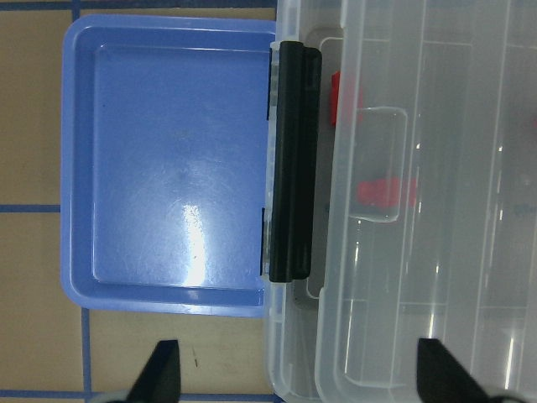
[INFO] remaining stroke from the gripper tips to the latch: 13.7 centimeters
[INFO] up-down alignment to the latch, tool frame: 7.6 centimeters up
